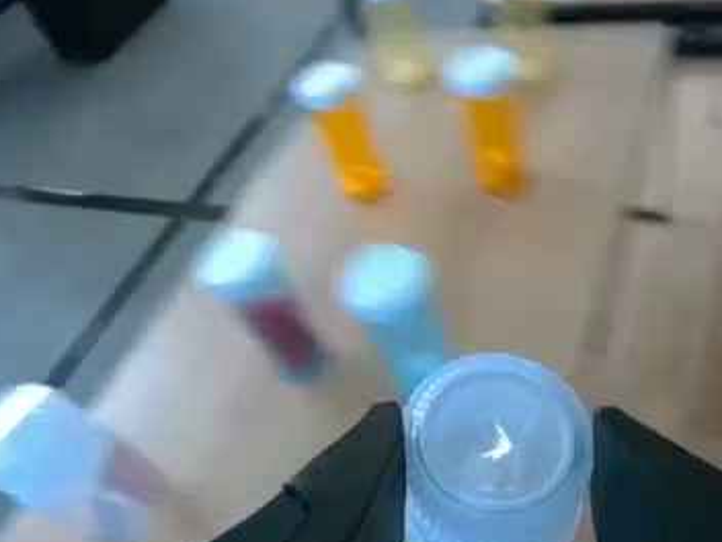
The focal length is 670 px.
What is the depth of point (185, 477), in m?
0.250
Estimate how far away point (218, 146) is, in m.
2.223
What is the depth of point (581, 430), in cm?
10.3
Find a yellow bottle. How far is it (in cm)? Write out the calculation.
Pixel: (327, 85)
Endpoints: (315, 65), (386, 192)
Apparent size = sqrt((386 - 315)^2 + (192 - 65)^2) = 145 px
True size ≈ 6.7 cm
Distance = focal length * true size / apparent size = 670 * 6.7 / 145 = 31.0 cm
